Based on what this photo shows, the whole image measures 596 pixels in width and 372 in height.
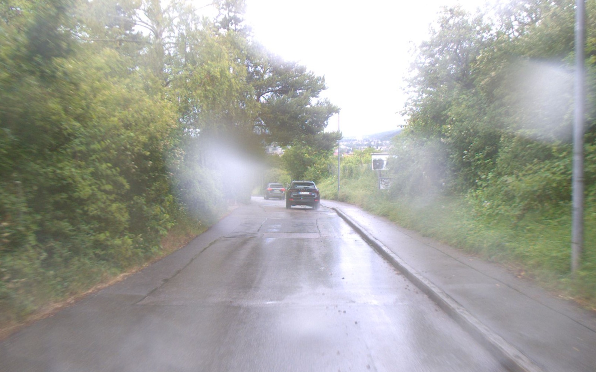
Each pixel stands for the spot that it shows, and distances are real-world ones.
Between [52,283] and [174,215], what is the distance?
23.8 feet

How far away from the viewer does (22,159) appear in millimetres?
7832

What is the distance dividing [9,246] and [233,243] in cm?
819

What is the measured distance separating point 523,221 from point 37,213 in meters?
7.46

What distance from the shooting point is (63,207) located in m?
8.79

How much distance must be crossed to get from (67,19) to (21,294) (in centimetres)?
279

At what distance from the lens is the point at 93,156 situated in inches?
383

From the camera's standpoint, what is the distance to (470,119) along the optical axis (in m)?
16.0

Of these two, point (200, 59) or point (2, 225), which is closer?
point (2, 225)

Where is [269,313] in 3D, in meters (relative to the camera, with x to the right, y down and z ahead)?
(-0.33, 1.43, 7.12)

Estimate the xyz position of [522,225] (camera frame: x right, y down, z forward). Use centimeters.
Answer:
(376, 62, 997)

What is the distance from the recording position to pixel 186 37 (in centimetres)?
1579

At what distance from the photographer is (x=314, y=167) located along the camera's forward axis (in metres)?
64.9

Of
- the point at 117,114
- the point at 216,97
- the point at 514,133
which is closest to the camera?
the point at 117,114

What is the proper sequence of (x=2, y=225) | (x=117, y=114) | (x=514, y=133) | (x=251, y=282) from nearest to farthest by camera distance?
(x=2, y=225) → (x=251, y=282) → (x=117, y=114) → (x=514, y=133)

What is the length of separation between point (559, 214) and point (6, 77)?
8116mm

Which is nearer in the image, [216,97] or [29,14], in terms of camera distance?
[29,14]

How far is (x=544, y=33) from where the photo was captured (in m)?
14.2

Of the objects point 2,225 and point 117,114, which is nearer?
point 2,225

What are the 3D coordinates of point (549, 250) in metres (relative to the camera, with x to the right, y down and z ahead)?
(3.29, 0.80, 7.80)

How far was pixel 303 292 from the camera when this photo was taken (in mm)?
8448

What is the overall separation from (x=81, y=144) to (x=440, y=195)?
11.9 m

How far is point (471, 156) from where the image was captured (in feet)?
51.9
